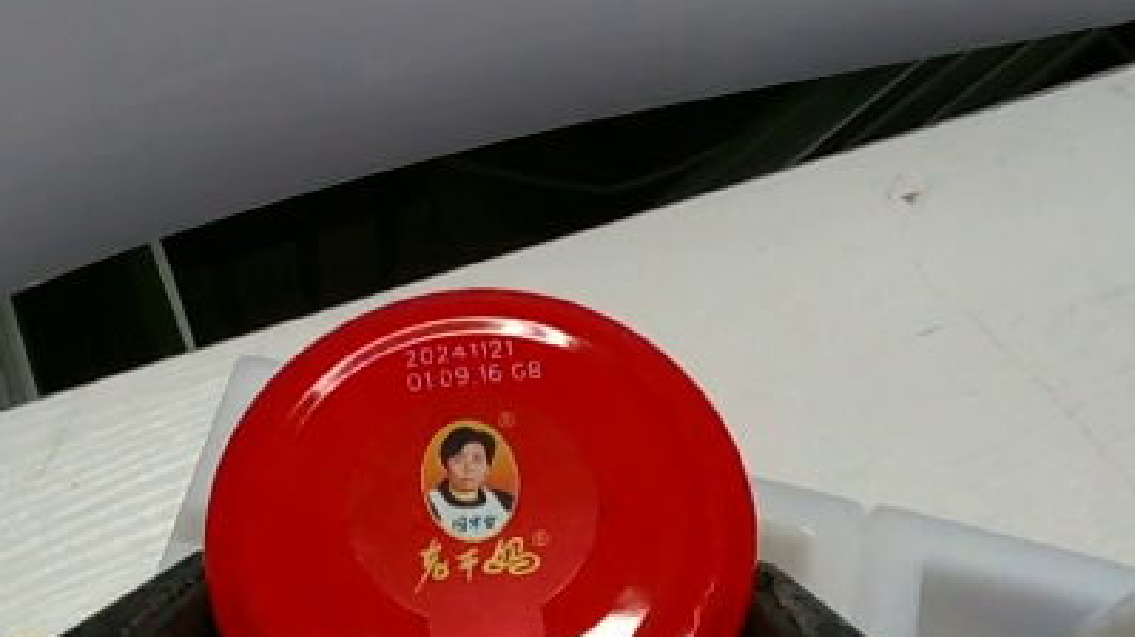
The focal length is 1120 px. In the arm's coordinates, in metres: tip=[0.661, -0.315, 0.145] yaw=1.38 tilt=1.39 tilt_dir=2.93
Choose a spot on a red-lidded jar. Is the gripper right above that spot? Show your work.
Red-lidded jar: pixel (473, 530)
Going straight down, the gripper lands at: (484, 582)
Error right in the picture ≈ -0.004 m
Error up in the picture ≈ -0.003 m
Picture right, in the arm's axes = (cos(yaw), sin(yaw)) = (cos(1.38), sin(1.38)) = (0.190, 0.982)
Picture up, in the arm's axes = (-sin(yaw), cos(yaw)) = (-0.982, 0.190)
Move = error right * picture right + error up * picture up = -0.004 * (0.190, 0.982) + (-0.003) * (-0.982, 0.190) = (0.002, -0.004) m
Goal = tip + move = (0.661, -0.315) + (0.002, -0.004) = (0.663, -0.319) m
Distance to move = sqrt(0.002^2 + (-0.004)^2) = 0.004 m
Lined up (within 0.02 m)? 0.004 < 0.02, so yes
